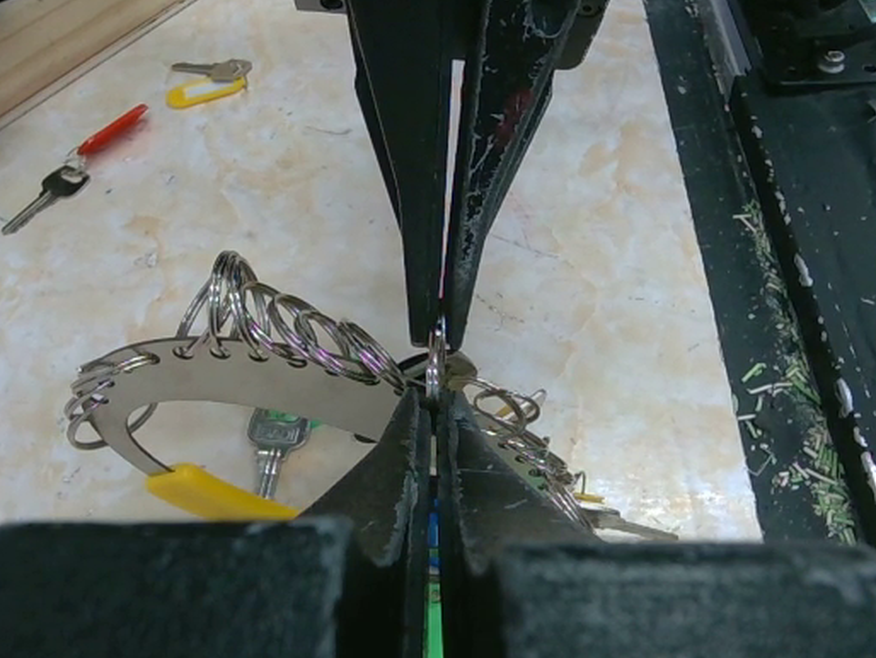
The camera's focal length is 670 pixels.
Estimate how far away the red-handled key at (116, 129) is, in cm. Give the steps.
True span ~ 4.7 cm
Edge pixels: (80, 155), (147, 108)
Apparent span = sqrt((147 - 80)**2 + (155 - 108)**2) = 82 px
Depth = focal length * true span / apparent span = 670 * 4.7 / 82 = 38.4 cm
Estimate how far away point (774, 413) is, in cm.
27.6
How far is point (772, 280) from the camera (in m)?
0.32
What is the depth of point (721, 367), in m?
0.27
